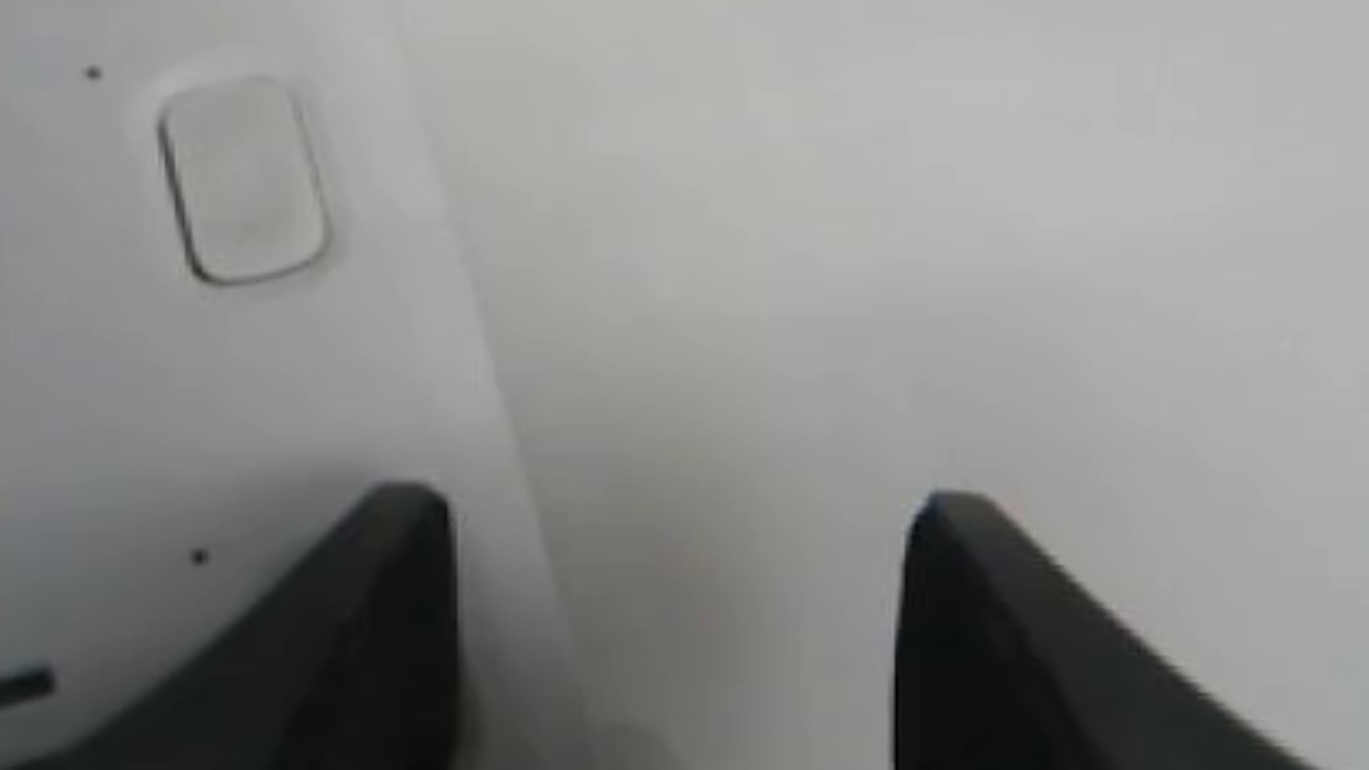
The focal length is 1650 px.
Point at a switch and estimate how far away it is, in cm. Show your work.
Position in the image: (237, 139)
Opposite edges: (220, 86), (267, 275)
Span in the image = √((267 - 220)² + (275 - 86)²) = 195 px
True span ≈ 1.7 cm
Depth = focal length × true span / span in the image = 1650 × 1.7 / 195 = 14.4 cm
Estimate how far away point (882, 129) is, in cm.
17.4
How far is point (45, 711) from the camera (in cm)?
12.4
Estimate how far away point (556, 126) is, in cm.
17.2
